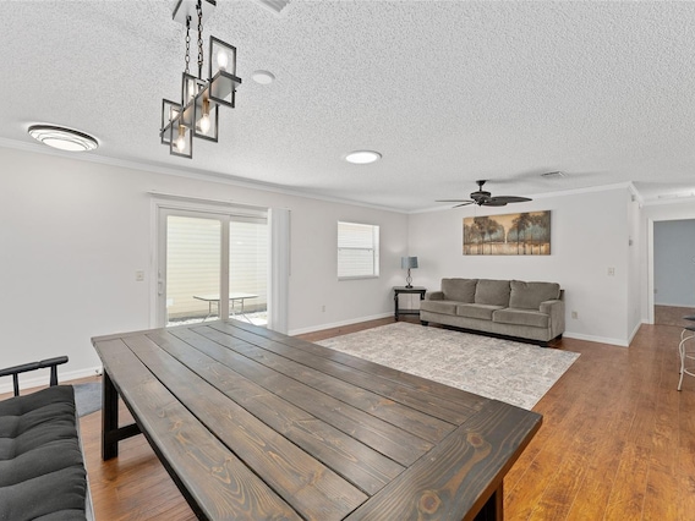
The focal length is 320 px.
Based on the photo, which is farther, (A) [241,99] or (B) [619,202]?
(B) [619,202]

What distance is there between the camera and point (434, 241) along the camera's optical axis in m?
7.04

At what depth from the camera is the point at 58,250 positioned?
130 inches

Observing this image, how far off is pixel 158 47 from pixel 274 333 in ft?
5.88

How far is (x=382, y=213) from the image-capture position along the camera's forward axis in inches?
274

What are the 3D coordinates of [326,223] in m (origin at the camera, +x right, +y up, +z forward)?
(-0.39, 0.68, 5.86)

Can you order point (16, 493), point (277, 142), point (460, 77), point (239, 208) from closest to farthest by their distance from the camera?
1. point (16, 493)
2. point (460, 77)
3. point (277, 142)
4. point (239, 208)

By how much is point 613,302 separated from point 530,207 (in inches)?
76.1

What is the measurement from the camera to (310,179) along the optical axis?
455cm

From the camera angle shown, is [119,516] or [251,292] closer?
[119,516]

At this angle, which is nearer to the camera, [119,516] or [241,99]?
[119,516]

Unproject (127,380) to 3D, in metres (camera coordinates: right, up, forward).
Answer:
(-0.94, -0.52, 1.37)

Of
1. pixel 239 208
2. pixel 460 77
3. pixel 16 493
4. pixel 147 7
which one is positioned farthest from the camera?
pixel 239 208

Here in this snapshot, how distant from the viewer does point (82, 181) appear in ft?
11.3

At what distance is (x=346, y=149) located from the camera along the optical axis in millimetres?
3328

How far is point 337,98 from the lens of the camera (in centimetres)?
227

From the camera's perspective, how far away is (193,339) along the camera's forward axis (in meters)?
2.08

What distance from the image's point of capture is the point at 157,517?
1602mm

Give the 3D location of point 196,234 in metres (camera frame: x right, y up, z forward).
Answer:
(-2.04, 0.35, 4.32)

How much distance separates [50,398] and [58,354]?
207cm

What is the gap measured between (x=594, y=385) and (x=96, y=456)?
4.29 meters

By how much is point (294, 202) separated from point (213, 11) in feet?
12.8

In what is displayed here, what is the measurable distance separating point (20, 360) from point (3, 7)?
10.2 ft
